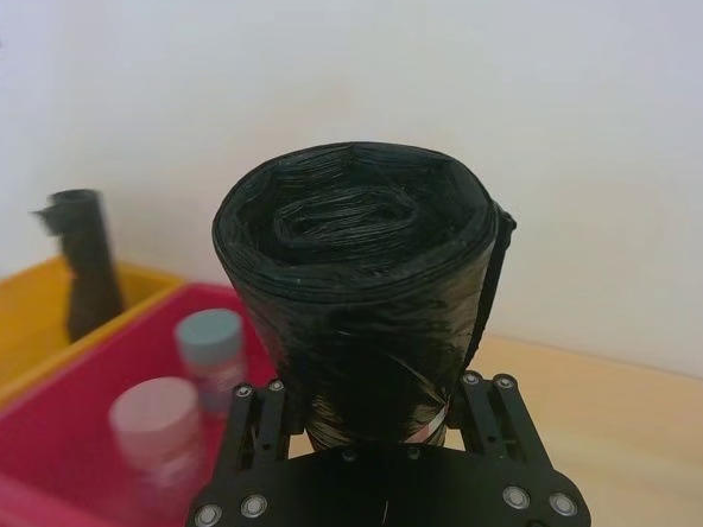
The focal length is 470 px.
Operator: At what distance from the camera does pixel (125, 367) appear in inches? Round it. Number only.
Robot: 15
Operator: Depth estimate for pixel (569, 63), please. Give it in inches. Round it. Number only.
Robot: 11
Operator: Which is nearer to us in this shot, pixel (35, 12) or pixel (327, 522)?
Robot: pixel (327, 522)
